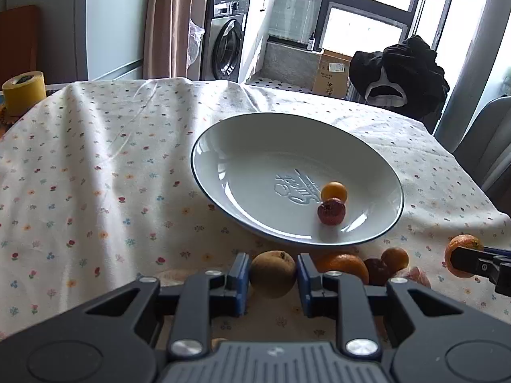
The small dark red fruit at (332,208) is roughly 0.025 m across.
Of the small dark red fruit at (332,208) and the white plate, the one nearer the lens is the small dark red fruit.
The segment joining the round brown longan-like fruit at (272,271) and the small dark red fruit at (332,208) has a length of 0.144 m.
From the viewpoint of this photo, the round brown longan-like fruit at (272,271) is 0.125 m away.
